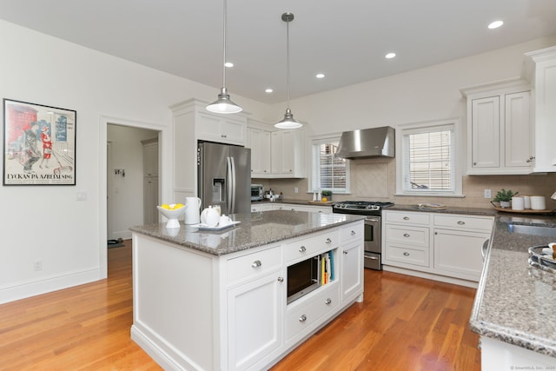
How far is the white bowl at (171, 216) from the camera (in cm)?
214.5
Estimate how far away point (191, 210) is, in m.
2.289
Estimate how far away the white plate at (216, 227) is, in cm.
212.9
